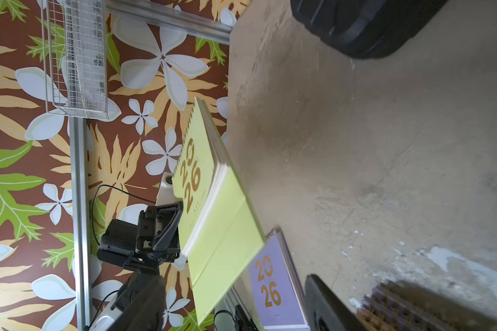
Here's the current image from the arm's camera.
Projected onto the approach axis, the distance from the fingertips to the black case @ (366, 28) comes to 12.5 centimetres.
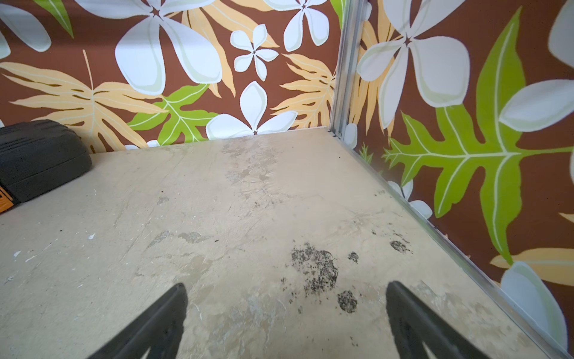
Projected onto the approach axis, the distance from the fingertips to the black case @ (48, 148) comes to 22.1 centimetres.
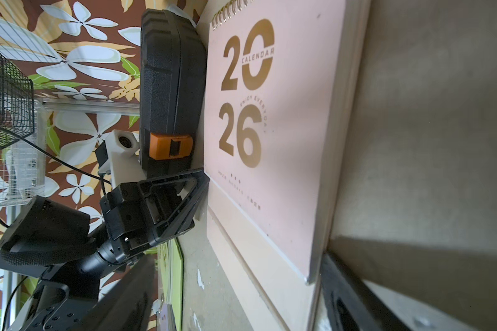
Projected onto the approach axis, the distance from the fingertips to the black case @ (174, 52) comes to 17.6 centimetres.
